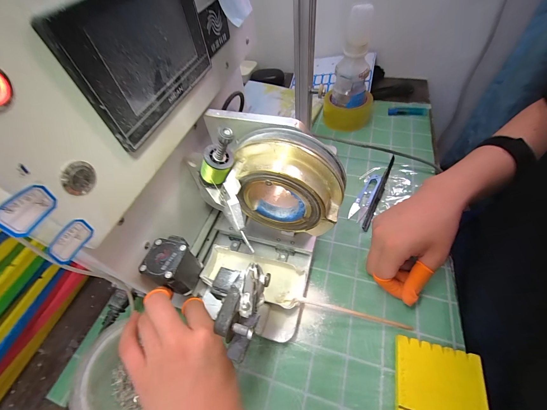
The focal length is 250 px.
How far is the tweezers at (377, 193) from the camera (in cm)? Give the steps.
Edges: (394, 155), (363, 231)
Real size across the view ≈ 13.9 cm
Apparent size = sqrt((394 - 363)^2 + (231 - 155)^2) = 82 px
Distance from the camera = focal length * real size / apparent size = 250 * 13.9 / 82 = 42.4 cm
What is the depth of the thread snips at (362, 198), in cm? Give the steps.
Edges: (380, 175), (357, 222)
Real size across the view ≈ 8.7 cm
Apparent size = sqrt((380 - 357)^2 + (222 - 175)^2) = 52 px
Distance from the camera = focal length * real size / apparent size = 250 * 8.7 / 52 = 41.8 cm
